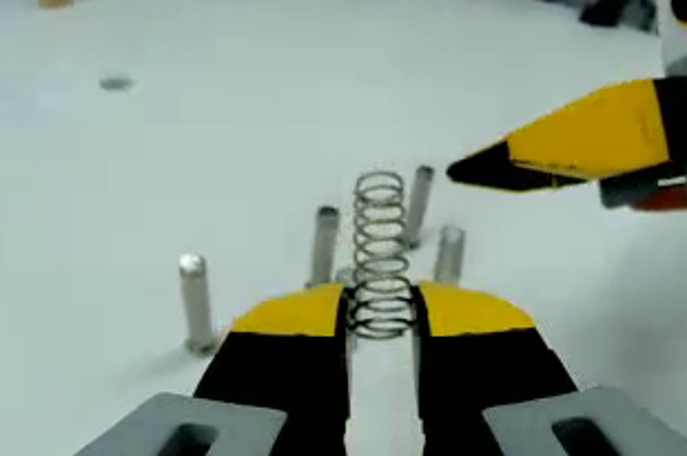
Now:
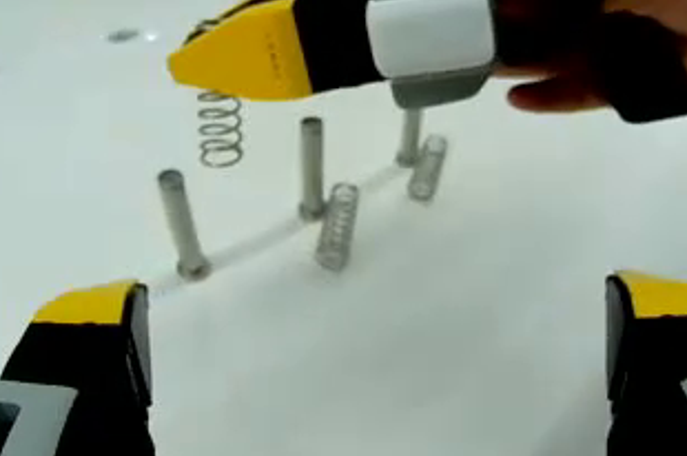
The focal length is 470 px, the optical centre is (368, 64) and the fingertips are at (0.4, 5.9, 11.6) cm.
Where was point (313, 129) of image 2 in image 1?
[330, 219]
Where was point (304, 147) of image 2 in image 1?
[318, 235]
